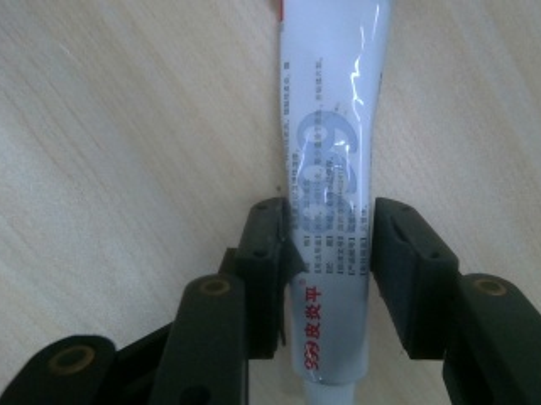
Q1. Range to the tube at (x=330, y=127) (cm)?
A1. 8.4 cm

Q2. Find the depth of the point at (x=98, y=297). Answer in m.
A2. 0.118 m

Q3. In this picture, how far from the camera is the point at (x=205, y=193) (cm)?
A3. 11.4 cm

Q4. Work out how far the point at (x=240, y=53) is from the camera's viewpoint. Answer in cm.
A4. 10.9 cm

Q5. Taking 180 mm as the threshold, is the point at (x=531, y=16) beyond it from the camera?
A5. No

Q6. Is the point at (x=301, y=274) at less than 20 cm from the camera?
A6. Yes

